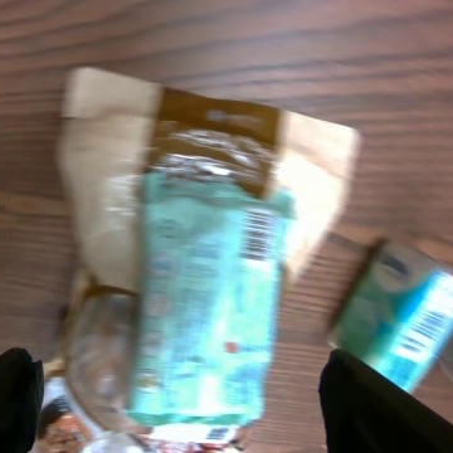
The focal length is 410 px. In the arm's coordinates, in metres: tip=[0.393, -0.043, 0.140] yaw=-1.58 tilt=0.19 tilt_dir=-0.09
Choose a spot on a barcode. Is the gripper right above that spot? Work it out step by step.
Barcode: pixel (259, 219)
Where the gripper would land: (162, 242)
Gap right in the picture ≈ 0.048 m
Gap up in the picture ≈ 0.008 m
Picture right, in the arm's axes = (cos(yaw), sin(yaw)) = (cos(-1.58), sin(-1.58)) = (-0.009, -1.000)
Picture up, in the arm's axes = (-sin(yaw), cos(yaw)) = (1.000, -0.009)
Move = gap right · picture right + gap up · picture up = 0.048 · (-0.009, -1.000) + 0.008 · (1.000, -0.009) = (0.008, -0.048) m
Target = tip + move = (0.393, -0.043) + (0.008, -0.048) = (0.401, -0.091) m
Distance to move = √(0.008² + (-0.048)²) = 0.049 m
Lined up (within 0.02 m)? 0.049 ≥ 0.02, so no
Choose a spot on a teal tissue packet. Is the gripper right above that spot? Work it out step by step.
Teal tissue packet: pixel (214, 230)
Where the gripper would land: (162, 242)
Gap right in the picture ≈ 0.025 m
Gap up in the picture ≈ 0.004 m
Picture right, in the arm's axes = (cos(yaw), sin(yaw)) = (cos(-1.58), sin(-1.58)) = (-0.009, -1.000)
Picture up, in the arm's axes = (-sin(yaw), cos(yaw)) = (1.000, -0.009)
Move = gap right · picture right + gap up · picture up = 0.025 · (-0.009, -1.000) + 0.004 · (1.000, -0.009) = (0.004, -0.025) m
Target = tip + move = (0.393, -0.043) + (0.004, -0.025) = (0.397, -0.068) m
Distance to move = √(0.004² + (-0.025)²) = 0.025 m
Lined up (within 0.02 m)? 0.025 ≥ 0.02, so no
